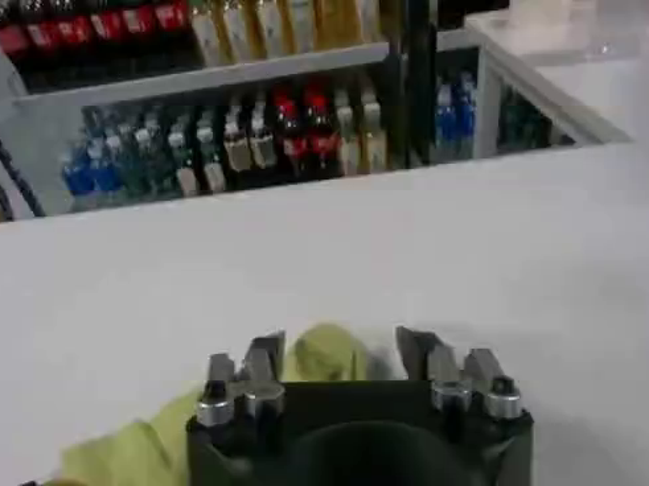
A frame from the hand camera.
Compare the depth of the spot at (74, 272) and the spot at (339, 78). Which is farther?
Farther: the spot at (339, 78)
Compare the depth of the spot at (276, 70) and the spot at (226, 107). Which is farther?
Farther: the spot at (226, 107)
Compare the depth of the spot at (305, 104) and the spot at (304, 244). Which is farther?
Farther: the spot at (305, 104)
